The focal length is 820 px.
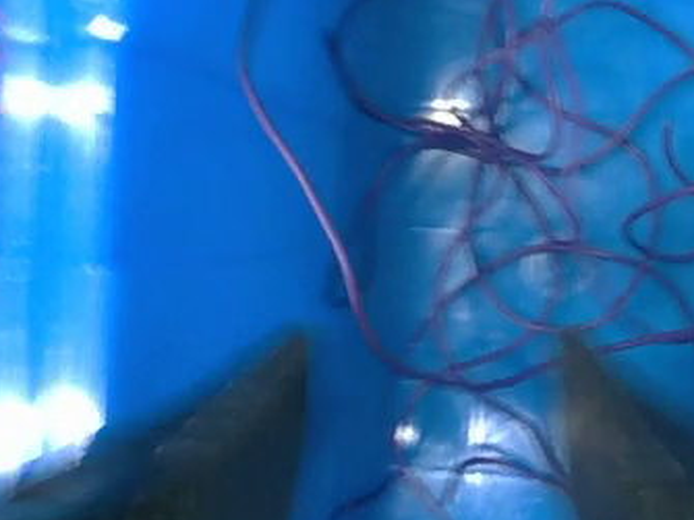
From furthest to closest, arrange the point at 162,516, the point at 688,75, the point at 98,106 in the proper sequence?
1. the point at 688,75
2. the point at 98,106
3. the point at 162,516

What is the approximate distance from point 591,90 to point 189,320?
0.12 metres

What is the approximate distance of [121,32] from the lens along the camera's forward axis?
134 mm

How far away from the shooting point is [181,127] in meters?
0.15

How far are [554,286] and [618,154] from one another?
1.56 inches

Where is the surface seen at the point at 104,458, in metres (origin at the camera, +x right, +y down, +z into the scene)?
(-0.025, 0.021, 0.090)

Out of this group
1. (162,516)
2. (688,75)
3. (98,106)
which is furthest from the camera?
(688,75)

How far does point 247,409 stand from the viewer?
4.23 inches

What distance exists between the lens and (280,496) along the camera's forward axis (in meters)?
0.13

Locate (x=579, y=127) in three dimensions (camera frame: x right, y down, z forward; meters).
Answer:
(0.063, -0.036, 0.214)

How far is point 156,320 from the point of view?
14.8 cm

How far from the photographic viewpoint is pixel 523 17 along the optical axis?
218 mm

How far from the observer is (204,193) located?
6.34 inches

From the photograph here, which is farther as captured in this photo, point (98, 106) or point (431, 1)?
point (431, 1)

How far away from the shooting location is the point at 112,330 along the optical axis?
0.14 meters

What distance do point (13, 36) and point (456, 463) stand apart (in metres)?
0.15

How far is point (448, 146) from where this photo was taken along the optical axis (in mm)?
226

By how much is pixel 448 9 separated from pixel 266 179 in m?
0.08

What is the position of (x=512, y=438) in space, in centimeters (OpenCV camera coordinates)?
(4.6, 4.9, 22.2)

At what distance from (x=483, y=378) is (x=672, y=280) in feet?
0.19

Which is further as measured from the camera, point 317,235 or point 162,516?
point 317,235

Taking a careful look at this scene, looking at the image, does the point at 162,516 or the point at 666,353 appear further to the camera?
the point at 666,353

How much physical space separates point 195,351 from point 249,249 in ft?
0.09
